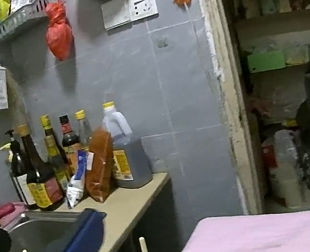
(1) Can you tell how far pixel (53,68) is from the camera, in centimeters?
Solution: 90.9 cm
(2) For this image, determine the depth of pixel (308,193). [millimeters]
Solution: 1618 mm
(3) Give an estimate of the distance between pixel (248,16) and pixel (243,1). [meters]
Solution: 0.111 m
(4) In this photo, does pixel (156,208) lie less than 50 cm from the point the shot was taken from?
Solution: no
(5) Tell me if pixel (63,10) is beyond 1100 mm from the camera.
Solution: no
